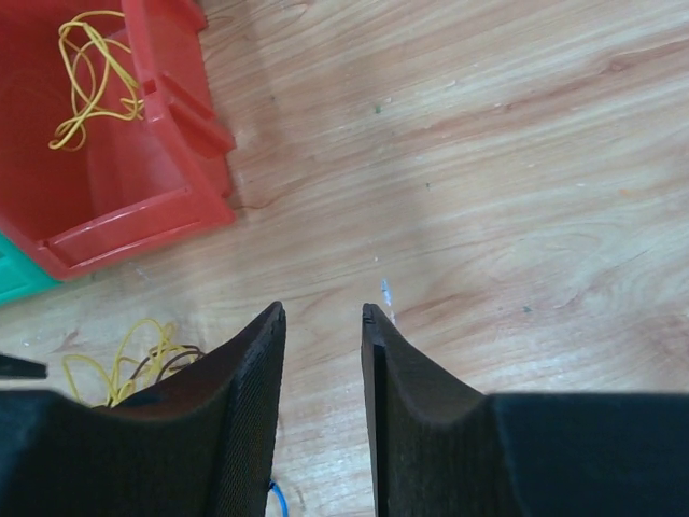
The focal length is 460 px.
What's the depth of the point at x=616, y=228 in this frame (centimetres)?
22.3 centimetres

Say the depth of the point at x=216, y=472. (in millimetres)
65 millimetres

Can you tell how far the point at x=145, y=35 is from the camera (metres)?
0.218 metres

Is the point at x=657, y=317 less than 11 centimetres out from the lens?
no

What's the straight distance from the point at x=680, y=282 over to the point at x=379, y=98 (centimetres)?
17.8 centimetres

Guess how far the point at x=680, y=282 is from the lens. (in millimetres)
213 millimetres

